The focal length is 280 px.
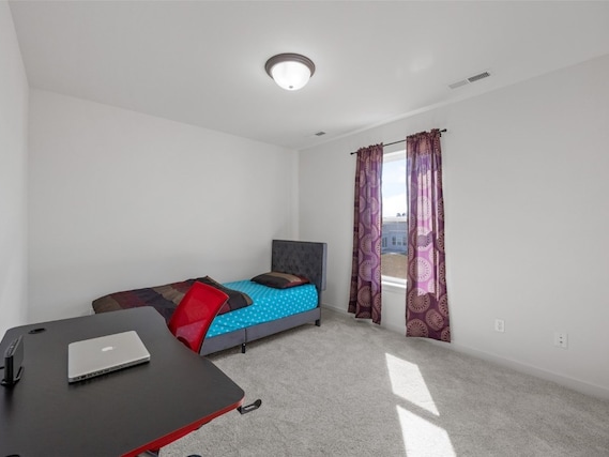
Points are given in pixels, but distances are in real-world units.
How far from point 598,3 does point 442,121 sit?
4.63ft

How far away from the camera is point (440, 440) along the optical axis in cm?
178

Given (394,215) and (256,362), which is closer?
(256,362)

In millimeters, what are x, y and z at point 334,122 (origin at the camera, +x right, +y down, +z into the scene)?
(376, -1365, 3687)

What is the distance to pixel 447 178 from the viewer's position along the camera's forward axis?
3.12m

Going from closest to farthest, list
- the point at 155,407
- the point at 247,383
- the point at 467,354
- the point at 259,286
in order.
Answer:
the point at 155,407 < the point at 247,383 < the point at 467,354 < the point at 259,286

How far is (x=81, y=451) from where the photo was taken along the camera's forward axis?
67cm

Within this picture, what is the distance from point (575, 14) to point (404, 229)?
228 cm

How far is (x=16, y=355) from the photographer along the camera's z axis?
38.8 inches

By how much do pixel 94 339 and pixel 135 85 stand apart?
7.91ft

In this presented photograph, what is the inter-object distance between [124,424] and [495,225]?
314 centimetres

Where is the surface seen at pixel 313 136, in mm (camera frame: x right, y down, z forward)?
(117, -1375, 4260)

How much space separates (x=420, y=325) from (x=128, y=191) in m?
3.67

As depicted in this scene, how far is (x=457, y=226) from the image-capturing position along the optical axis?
305 centimetres

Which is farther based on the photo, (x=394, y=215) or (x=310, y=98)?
(x=394, y=215)

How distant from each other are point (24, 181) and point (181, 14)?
6.73 feet

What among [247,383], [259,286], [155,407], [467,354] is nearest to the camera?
[155,407]

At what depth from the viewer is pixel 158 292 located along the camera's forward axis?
3003 millimetres

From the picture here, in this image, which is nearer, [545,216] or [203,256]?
[545,216]

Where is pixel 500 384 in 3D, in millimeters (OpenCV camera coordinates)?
(1607, 1288, 2424)

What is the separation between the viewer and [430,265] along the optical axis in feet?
10.4

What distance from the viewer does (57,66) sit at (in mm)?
2301

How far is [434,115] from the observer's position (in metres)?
3.22
